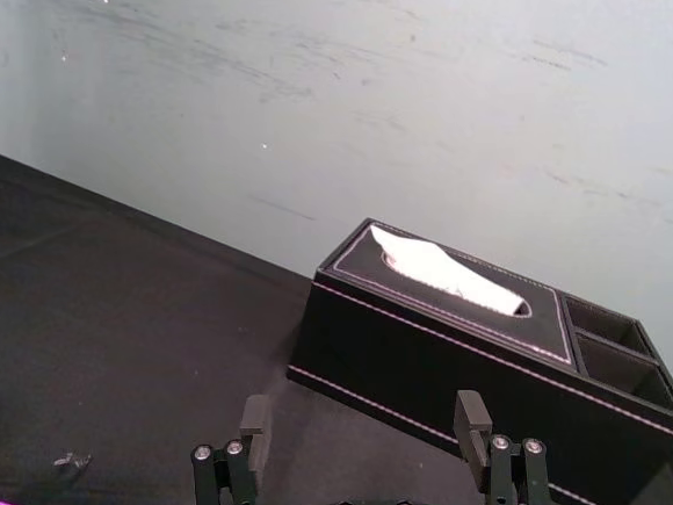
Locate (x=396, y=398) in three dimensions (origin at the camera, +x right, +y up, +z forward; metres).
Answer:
(0.042, -0.102, 0.315)

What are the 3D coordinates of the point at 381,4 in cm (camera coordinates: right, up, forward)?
(5.9, 32.7, 60.3)

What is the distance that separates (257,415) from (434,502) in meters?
0.175

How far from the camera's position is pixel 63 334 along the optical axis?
1.047ft

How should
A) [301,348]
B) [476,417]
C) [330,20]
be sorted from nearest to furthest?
[476,417] < [301,348] < [330,20]

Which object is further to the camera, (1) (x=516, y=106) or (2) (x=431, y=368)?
(1) (x=516, y=106)

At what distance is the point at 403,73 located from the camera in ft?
2.046

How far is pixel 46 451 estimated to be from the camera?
24.2cm

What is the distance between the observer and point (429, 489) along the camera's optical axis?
0.940 ft

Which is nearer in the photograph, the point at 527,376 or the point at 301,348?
the point at 527,376

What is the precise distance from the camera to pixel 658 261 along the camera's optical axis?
0.603 metres

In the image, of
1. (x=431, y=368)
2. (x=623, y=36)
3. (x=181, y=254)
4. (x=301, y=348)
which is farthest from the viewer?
(x=623, y=36)

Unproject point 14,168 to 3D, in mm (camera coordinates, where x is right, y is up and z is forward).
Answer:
(-371, 96, 522)

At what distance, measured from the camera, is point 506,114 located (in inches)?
23.59

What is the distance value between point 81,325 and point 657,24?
25.95 inches

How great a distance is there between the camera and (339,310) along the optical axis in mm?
304

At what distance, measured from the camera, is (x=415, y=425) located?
0.318m

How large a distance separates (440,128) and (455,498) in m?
0.482

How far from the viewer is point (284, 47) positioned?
66.3 centimetres

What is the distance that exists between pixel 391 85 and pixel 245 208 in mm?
314

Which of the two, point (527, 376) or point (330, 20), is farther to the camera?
point (330, 20)

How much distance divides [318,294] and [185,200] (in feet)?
1.914

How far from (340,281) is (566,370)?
14.6cm
